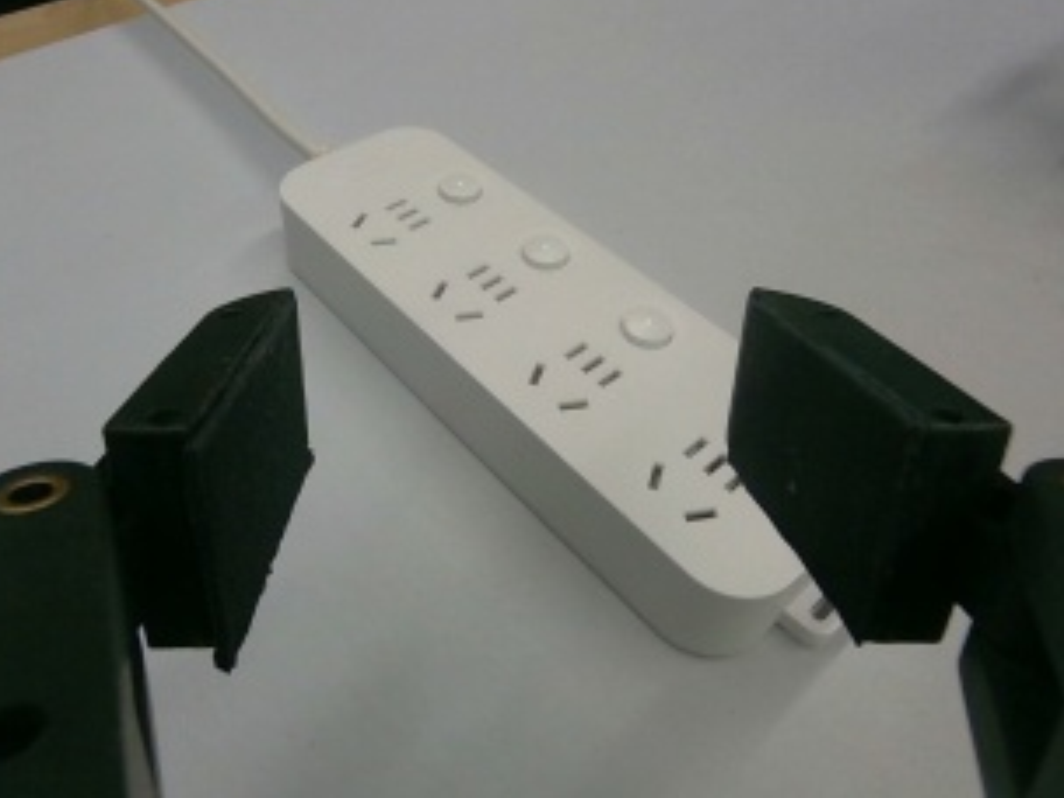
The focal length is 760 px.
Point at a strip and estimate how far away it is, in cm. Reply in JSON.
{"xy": [551, 362], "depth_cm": 20.9}
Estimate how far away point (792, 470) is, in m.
0.096
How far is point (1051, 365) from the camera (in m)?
0.254
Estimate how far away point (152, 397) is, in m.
0.080
